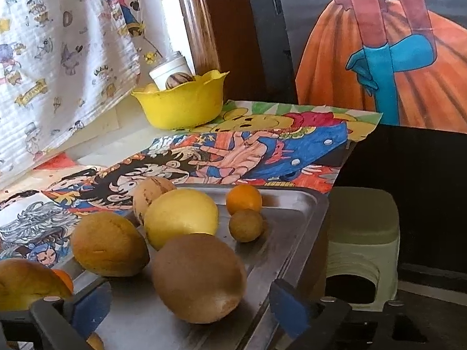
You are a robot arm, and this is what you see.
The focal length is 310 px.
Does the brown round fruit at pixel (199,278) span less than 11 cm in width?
Yes
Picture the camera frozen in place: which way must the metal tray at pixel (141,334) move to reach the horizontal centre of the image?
Right
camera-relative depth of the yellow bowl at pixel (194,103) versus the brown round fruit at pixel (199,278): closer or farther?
Farther
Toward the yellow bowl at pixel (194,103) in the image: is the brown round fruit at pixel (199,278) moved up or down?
Up
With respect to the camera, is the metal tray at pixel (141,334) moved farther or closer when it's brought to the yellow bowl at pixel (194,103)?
Farther
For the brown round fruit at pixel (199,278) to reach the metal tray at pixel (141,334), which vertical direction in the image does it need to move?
Down
